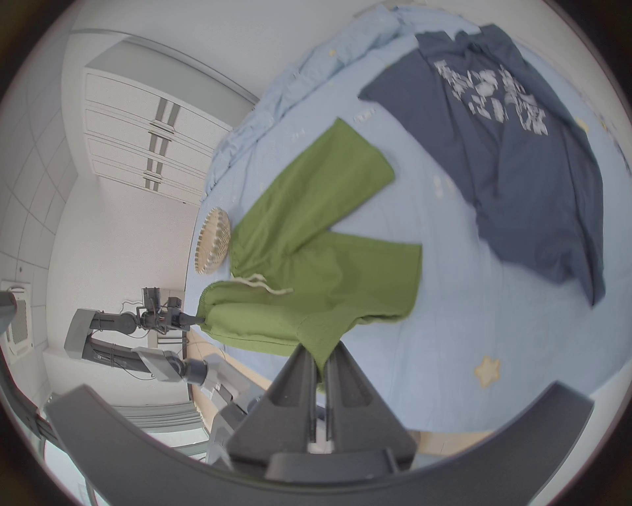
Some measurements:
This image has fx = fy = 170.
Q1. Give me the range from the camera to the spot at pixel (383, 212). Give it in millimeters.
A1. 247 millimeters, roughly.

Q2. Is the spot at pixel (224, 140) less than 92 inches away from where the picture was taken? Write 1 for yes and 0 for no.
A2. 1

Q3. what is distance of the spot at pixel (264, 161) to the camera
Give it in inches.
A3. Somewhere near 22.2 inches.

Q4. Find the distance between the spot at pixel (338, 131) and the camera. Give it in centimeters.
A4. I'd say 34.1 centimeters.

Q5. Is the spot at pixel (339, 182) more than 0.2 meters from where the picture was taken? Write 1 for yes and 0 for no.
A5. 1

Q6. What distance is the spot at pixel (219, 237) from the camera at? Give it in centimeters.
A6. Roughly 51.6 centimeters from the viewpoint.

